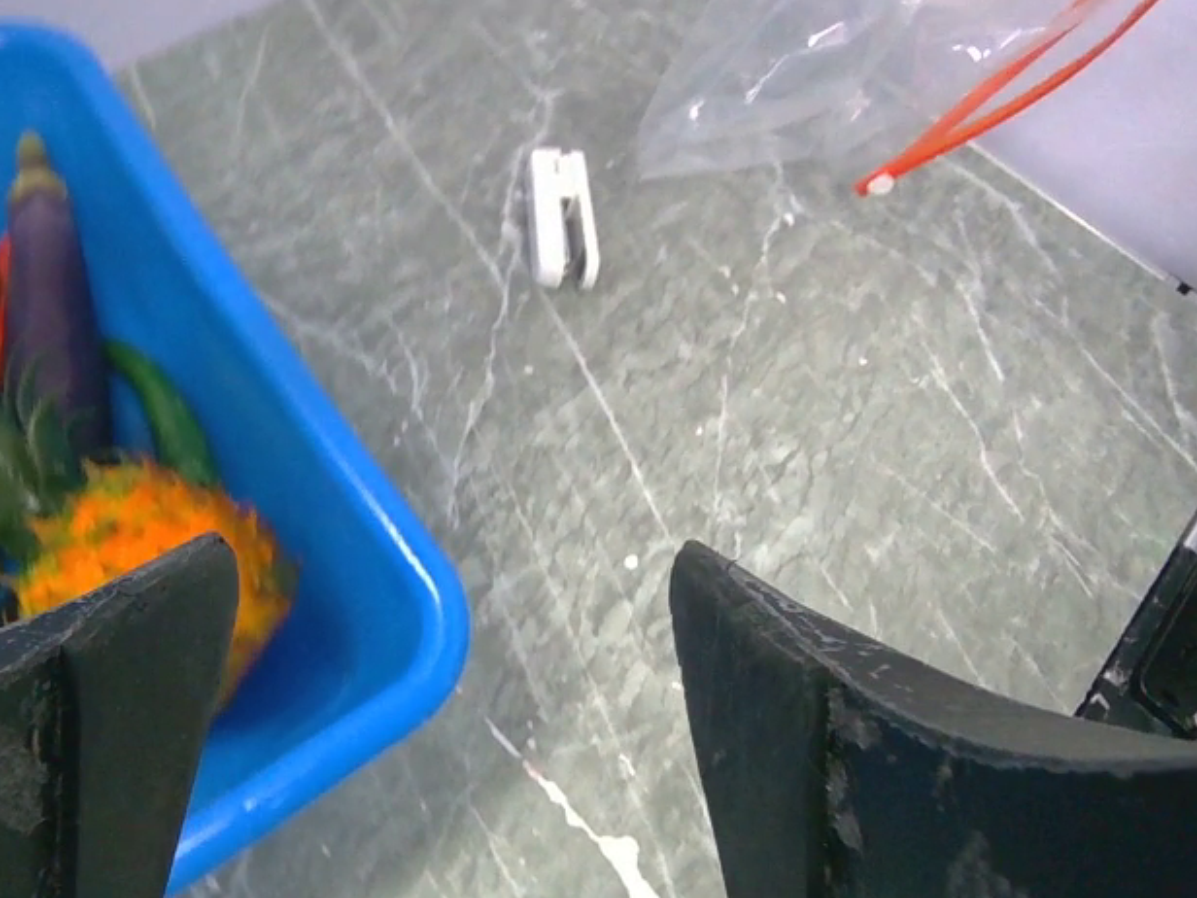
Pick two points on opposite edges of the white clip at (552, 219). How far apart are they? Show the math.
Physical size ≈ 4.3 cm
Edges: (526, 222), (594, 215)
Apparent size = √((594 − 526)² + (222 − 215)²) = 68 px
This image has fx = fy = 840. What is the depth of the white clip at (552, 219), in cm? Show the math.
Distance from the camera = focal length × physical size / apparent size = 840 × 4.3 / 68 = 53.1 cm
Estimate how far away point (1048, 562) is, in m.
0.49
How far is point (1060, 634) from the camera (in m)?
0.47
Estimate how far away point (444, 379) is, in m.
0.49
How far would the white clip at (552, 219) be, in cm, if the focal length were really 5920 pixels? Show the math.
Distance from the camera = focal length × physical size / apparent size = 5920 × 4.3 / 68 = 374.4 cm
